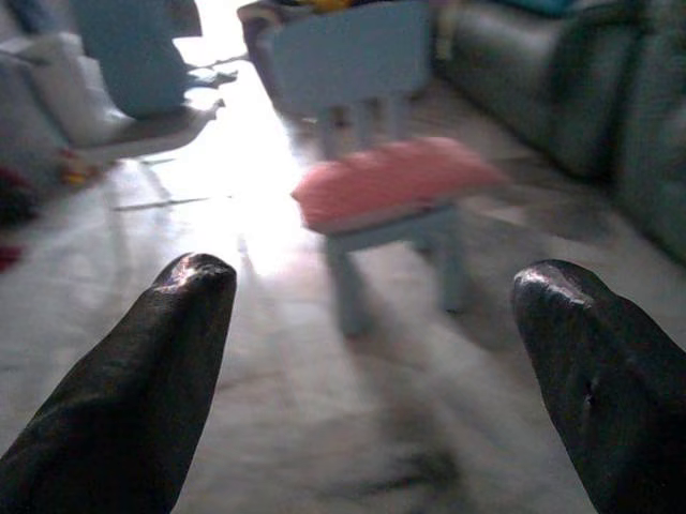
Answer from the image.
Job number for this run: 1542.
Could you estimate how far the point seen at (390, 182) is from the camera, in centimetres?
89.2 cm.
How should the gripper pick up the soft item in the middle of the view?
Pinch it gently by an edge and lift
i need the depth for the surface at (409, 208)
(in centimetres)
87.6 cm.
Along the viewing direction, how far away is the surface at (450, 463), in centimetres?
81.9 cm.
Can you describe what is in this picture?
Two dark gripper fingers point into a blurry room with a pale floor, chairs and dark padded seating.
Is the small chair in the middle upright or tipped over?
Upright
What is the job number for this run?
1542
